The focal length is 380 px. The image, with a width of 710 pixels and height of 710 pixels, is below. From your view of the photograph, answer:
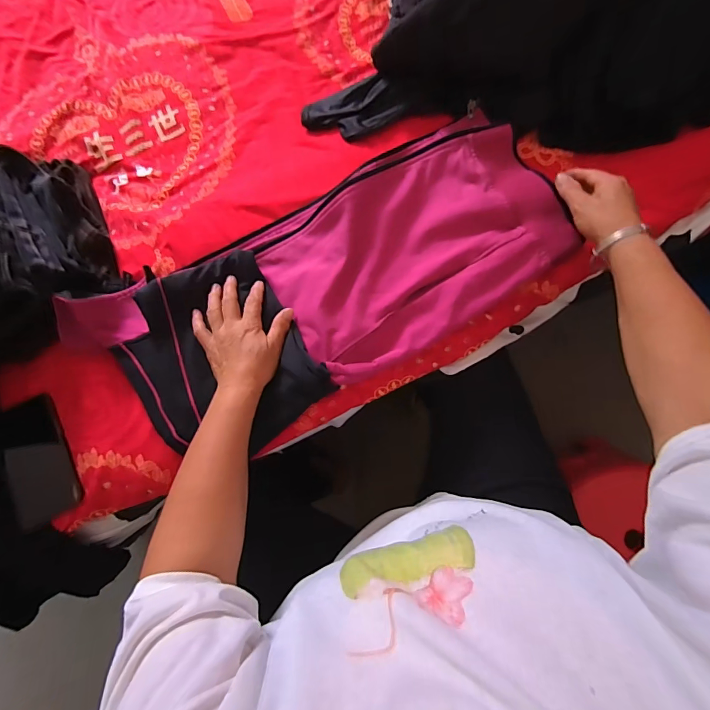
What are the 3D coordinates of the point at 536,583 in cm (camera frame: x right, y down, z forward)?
(11.7, 14.7, 24.7)

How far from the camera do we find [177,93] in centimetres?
65.5

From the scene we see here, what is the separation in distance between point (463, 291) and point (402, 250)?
0.09 meters

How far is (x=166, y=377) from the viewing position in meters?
0.48

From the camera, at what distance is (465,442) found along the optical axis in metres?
0.57

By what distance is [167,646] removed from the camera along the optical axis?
10.56 inches

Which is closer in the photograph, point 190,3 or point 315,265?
point 315,265

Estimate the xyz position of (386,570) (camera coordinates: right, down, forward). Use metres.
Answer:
(0.025, 0.168, 0.299)

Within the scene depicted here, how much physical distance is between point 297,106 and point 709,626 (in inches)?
29.04

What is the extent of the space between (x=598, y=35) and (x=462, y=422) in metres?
0.50

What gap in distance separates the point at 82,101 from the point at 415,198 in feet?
2.03

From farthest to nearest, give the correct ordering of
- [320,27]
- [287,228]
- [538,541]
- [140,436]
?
1. [320,27]
2. [287,228]
3. [140,436]
4. [538,541]

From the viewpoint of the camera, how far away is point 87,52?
0.68m

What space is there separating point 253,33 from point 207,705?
886 mm

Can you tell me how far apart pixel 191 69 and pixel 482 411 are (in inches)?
29.42

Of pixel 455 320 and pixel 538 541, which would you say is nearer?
pixel 538 541

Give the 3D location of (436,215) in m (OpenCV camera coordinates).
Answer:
(0.106, -0.181, 0.498)

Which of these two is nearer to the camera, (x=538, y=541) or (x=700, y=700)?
(x=700, y=700)

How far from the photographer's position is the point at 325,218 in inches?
19.78

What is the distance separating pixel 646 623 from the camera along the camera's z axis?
0.20m

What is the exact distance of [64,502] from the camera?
52.3 cm

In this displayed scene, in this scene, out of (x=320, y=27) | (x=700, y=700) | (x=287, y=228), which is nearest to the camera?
(x=700, y=700)

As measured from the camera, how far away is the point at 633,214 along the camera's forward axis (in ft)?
1.33
